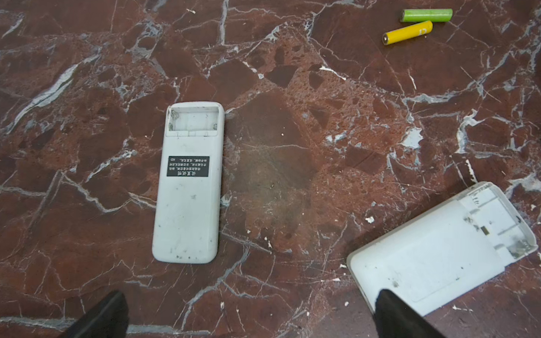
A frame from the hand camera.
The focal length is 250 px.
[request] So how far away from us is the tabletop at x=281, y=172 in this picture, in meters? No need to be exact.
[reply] Roughly 0.23 meters.
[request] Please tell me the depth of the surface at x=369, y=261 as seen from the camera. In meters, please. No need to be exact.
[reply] Somewhere near 0.20 meters.
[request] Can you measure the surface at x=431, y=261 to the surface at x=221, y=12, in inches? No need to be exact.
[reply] The distance is about 11 inches.
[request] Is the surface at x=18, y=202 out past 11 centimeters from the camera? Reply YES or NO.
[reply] YES
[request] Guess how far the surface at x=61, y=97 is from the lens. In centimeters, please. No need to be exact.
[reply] About 25 centimeters.
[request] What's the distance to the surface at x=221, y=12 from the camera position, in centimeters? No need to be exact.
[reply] About 27 centimeters from the camera.
